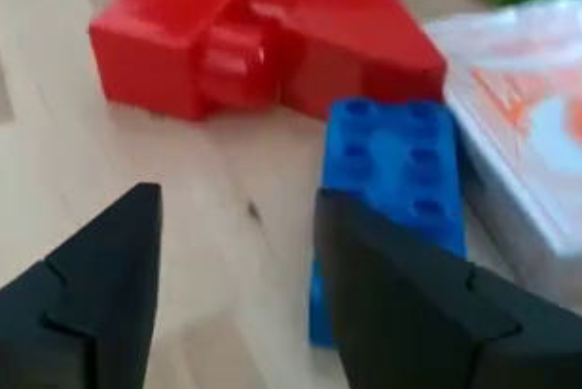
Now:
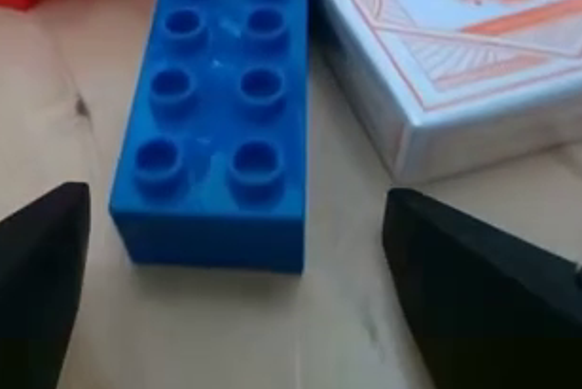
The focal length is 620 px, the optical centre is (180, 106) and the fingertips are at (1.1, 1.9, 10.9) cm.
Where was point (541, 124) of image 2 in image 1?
out of view
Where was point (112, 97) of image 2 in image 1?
[278, 205]
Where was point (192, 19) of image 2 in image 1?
[362, 150]
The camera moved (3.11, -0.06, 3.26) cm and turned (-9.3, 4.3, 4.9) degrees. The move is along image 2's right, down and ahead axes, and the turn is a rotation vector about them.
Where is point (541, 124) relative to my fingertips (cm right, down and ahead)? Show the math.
In image 1: out of view, so can't triangulate
Estimated depth ≈ 11.2 cm
Right of the camera = (x - centre x) * depth / focal length = (541 - 180) * 11.2 / 620 = 6.5 cm
Down from the camera = (y - centre y) * depth / focal length = (124 - 106) * 11.2 / 620 = 0.3 cm
Offset = (right, down, depth) - fingertips = (6.5, 0.3, 11.2) - (1.1, 1.9, 10.9) = (5.4, -1.6, 0.3) cm
Would the fingertips close on that exact spot? no
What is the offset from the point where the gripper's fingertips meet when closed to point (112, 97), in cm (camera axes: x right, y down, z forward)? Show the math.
In image 1: (278, 205)
Lens distortion: small
Without the rotation = (278, 205) rotated by (9.3, -4.3, -4.9) degrees = (234, 97)
Disparity in x = 234 - 112 = 122 px
Pixels from centre = 234 - 180 = 54 px
Depth = (focal length * move right - pixels from centre * move ahead) / disparity = (620 * 3.11 - 54 * 3.26) / 122 = (1928.2 - 176.04) / 122 = 1752.16 / 122 = 14.4 cm
Right of the camera = (x - centre x) * depth / focal length = (112 - 180) * 14.4 / 620 = -1.6 cm
Down from the camera = (y - centre y) * depth / focal length = (97 - 106) * 14.4 / 620 = -0.2 cm
Offset = (right, down, depth) - fingertips = (-1.6, -0.2, 14.4) - (1.1, 1.9, 10.9) = (-2.7, -2.1, 3.5) cm
Would the fingertips close on that exact spot? no
